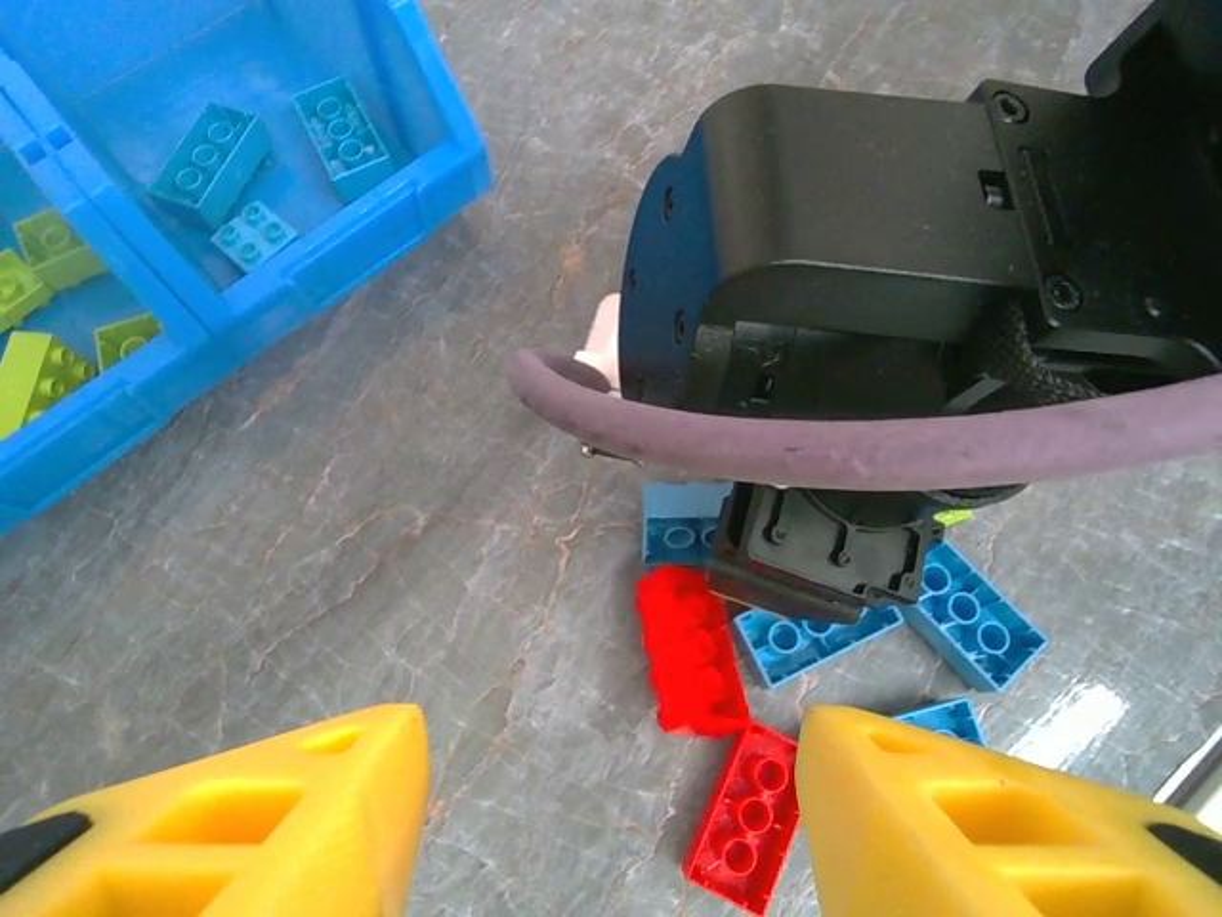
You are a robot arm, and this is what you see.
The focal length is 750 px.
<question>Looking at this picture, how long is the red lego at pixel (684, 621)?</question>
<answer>2.7 inches</answer>
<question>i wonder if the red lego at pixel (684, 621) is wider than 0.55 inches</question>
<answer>Yes</answer>
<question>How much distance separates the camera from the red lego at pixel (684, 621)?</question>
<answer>12.3 inches</answer>
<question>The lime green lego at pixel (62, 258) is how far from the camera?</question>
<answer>14.6 inches</answer>
